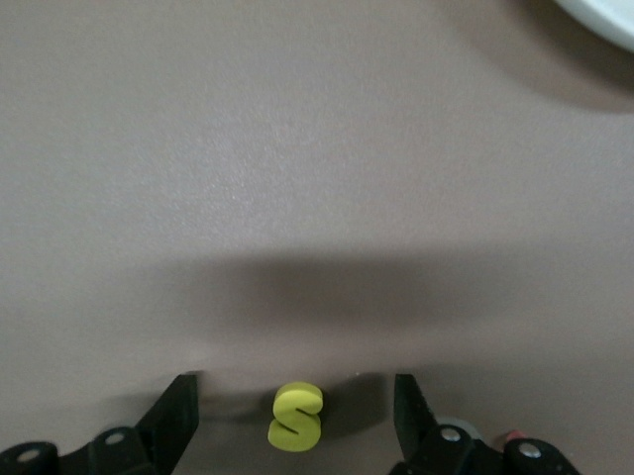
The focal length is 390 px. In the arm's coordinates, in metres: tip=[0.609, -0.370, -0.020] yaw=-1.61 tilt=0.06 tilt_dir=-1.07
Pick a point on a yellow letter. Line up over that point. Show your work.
Yellow letter: at (295, 418)
Spot straight below the gripper: (296, 386)
Error right in the picture ≈ 0.000 m
Error up in the picture ≈ -0.008 m
Picture right, in the arm's axes = (cos(yaw), sin(yaw)) = (cos(-1.61), sin(-1.61)) = (-0.039, -0.999)
Picture up, in the arm's axes = (-sin(yaw), cos(yaw)) = (0.999, -0.039)
Move = error right * picture right + error up * picture up = 0.000 * (-0.039, -0.999) + (-0.008) * (0.999, -0.039) = (-0.008, 0.000) m
Target = tip + move = (0.609, -0.370) + (-0.008, 0.000) = (0.601, -0.370) m
Length of the move = sqrt((-0.008)^2 + 0.000^2) = 0.008 m
Lined up to begin with (within 0.02 m)? 0.008 < 0.02, so yes
